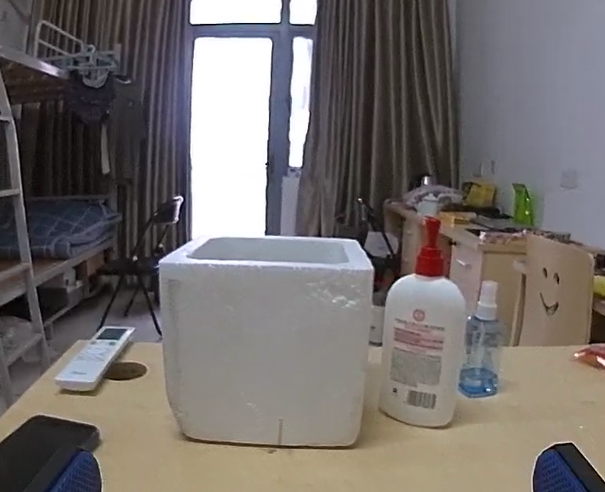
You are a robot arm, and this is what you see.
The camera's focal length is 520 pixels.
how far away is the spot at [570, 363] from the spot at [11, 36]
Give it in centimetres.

418

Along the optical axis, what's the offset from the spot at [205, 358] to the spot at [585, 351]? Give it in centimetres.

22

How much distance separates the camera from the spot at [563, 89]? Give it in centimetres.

216

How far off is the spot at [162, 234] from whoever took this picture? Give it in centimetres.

329

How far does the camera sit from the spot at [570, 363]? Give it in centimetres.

64

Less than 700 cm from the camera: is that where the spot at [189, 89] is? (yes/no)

yes

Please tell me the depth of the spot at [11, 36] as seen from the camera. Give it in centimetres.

336

